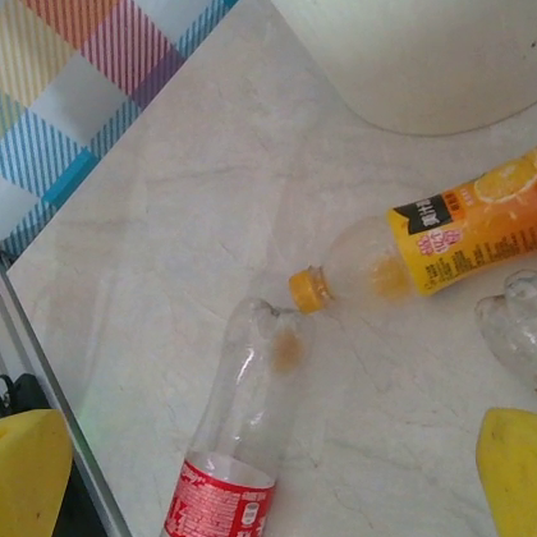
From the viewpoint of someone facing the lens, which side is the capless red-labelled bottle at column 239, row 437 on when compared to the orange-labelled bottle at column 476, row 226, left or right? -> right
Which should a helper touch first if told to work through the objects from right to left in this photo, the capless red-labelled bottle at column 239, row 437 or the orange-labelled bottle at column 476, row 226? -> the orange-labelled bottle
